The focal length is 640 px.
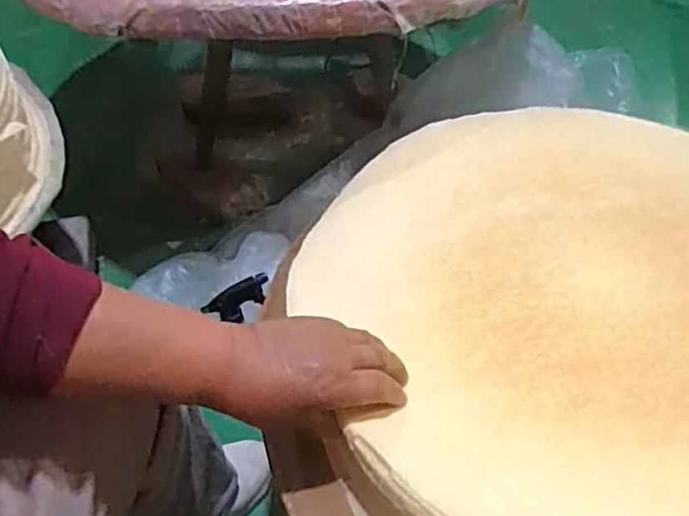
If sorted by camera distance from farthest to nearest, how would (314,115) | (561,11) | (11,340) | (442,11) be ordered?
(561,11), (314,115), (442,11), (11,340)

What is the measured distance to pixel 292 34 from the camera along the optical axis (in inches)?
30.98

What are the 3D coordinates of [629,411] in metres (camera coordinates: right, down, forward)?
(0.231, 0.124, 0.489)

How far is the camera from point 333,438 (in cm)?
47.5

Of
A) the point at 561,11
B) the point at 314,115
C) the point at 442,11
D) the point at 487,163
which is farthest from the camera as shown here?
the point at 561,11

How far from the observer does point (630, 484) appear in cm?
44.5

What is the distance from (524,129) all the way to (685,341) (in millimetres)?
344

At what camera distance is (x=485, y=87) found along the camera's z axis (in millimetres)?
1110

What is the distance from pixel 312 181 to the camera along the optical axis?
3.737ft

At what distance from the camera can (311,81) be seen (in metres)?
1.511

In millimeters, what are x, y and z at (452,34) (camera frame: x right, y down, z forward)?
(288, -577, 1698)

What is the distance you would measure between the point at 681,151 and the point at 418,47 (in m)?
1.077

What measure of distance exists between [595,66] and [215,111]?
78.0 cm

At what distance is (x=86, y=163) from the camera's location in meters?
1.281

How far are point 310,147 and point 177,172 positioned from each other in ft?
0.964

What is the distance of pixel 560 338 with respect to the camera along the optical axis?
545mm

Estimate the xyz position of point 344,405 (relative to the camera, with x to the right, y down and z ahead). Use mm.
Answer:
(2, 107, 456)

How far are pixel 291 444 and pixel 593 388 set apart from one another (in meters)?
0.249

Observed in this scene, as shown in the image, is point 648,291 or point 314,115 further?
point 314,115

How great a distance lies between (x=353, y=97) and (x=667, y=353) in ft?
3.449

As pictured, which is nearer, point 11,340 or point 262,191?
point 11,340

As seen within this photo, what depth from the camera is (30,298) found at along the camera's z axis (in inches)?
15.02

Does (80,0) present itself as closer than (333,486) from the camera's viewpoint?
No
